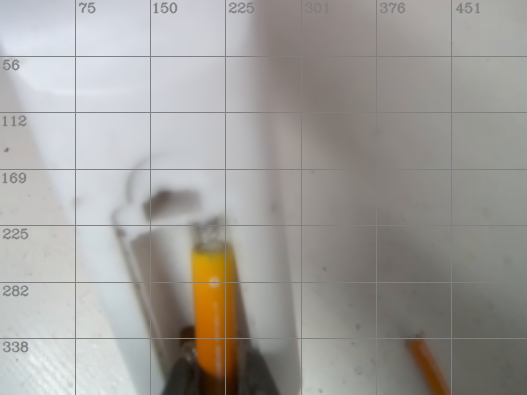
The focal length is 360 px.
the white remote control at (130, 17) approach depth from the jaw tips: 0.6cm
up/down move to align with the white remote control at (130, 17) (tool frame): 8.1cm up
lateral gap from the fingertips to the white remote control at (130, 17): 1.5cm to the left
